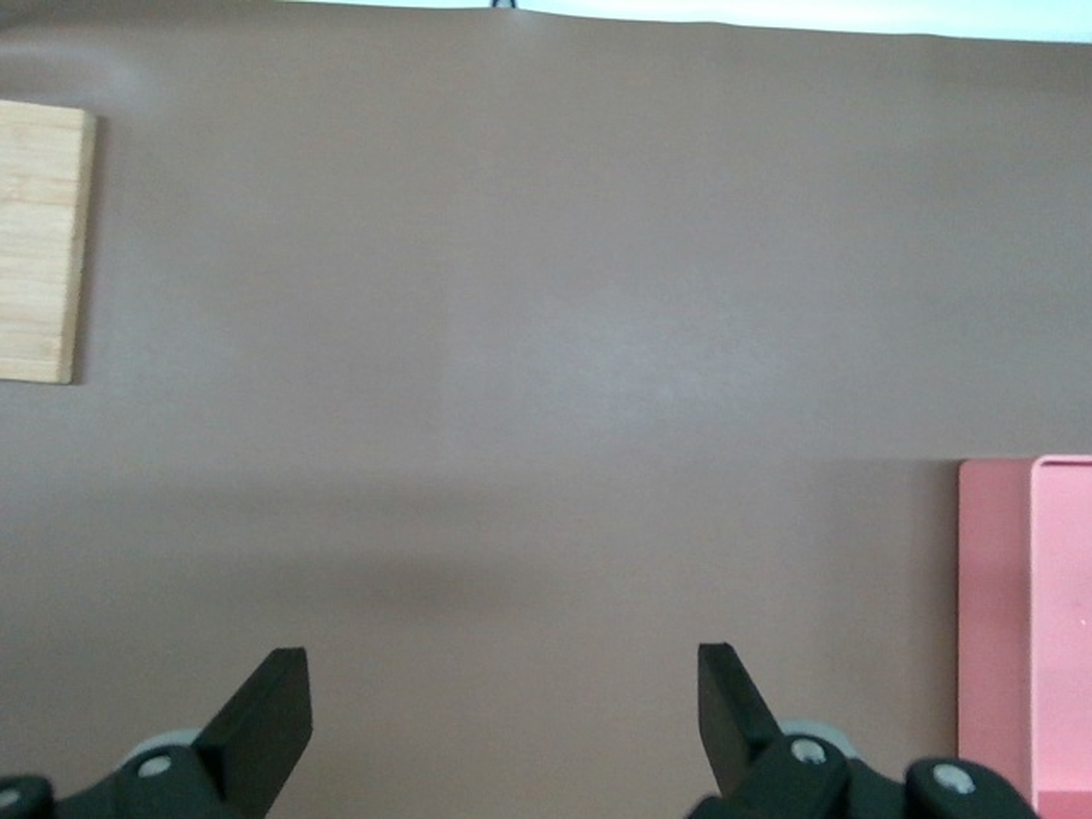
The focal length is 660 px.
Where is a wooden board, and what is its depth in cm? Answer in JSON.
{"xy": [38, 238], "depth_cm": 55.6}
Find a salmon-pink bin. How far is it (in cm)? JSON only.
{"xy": [1026, 630], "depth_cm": 50.3}
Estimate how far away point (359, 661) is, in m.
0.579
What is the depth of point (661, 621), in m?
0.588
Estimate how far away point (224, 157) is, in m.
0.580
